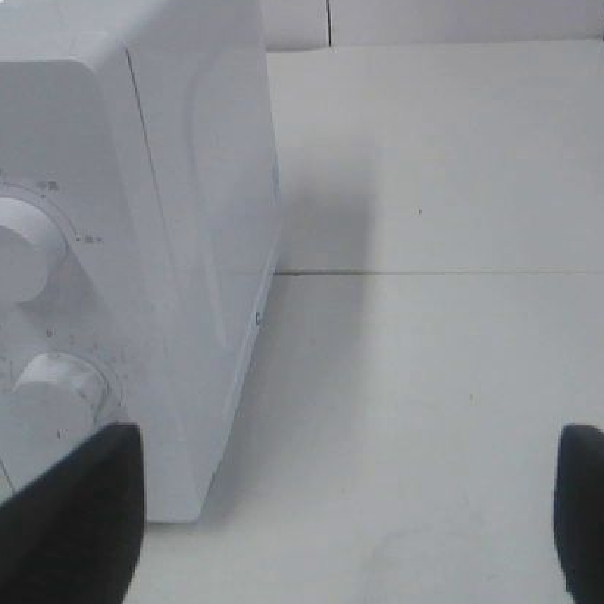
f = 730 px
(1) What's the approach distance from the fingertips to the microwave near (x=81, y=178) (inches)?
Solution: roughly 6.7 in
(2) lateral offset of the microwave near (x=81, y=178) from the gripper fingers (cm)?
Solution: left by 9.7 cm
